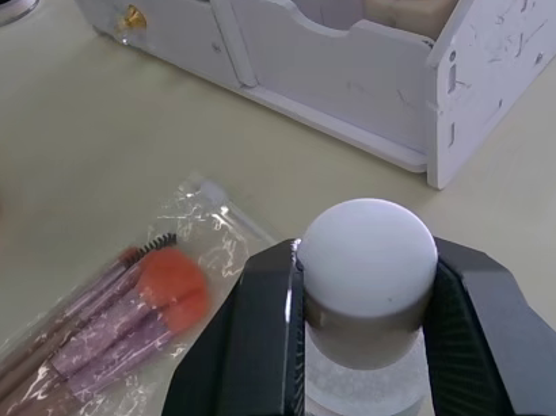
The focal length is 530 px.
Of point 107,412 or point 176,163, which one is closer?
point 107,412

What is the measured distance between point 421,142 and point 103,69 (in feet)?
0.73

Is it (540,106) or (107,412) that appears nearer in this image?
(107,412)

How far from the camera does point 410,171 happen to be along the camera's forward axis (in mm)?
229

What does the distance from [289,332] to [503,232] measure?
155mm

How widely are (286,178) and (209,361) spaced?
17.9 centimetres

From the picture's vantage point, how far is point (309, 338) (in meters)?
0.10

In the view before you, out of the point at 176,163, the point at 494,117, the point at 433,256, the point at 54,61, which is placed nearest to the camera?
the point at 433,256

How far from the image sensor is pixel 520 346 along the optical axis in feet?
0.20

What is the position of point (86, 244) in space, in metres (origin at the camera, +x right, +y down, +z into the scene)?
(-0.086, 0.016, 0.244)

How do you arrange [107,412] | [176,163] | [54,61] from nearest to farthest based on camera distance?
[107,412] < [176,163] < [54,61]

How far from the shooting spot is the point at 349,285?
8.4 centimetres

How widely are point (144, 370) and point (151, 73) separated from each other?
0.19 meters

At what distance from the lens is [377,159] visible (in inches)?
9.35

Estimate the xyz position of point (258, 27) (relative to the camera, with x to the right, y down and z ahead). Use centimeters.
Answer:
(-0.8, -8.1, 23.9)

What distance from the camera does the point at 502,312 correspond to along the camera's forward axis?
68mm

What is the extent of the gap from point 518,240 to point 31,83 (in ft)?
1.01

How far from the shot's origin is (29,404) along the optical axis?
0.19 meters

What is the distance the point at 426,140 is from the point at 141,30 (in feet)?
0.62

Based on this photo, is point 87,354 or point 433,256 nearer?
point 433,256

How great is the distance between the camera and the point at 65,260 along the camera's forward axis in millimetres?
240

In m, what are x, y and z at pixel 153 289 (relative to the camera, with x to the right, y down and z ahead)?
(-0.048, 0.032, 0.212)

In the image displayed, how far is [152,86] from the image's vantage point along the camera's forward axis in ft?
1.04
